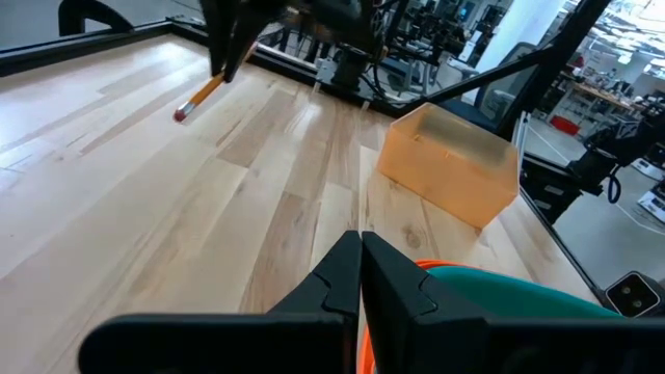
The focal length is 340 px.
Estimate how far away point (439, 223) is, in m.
0.422
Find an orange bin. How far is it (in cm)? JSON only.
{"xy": [447, 159], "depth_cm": 43.3}
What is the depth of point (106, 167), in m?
0.290
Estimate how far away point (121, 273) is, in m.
0.224
